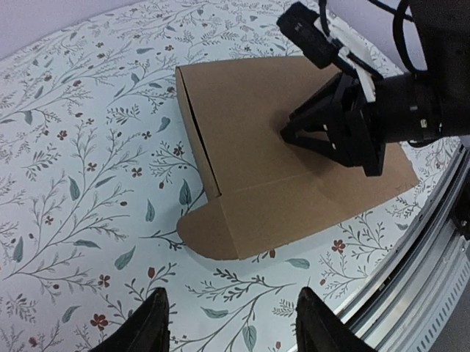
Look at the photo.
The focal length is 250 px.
forward fingertip travel left to the cardboard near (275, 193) (millimeters) ... 136
sideways move to the cardboard (millimeters; positive means right) ... +38
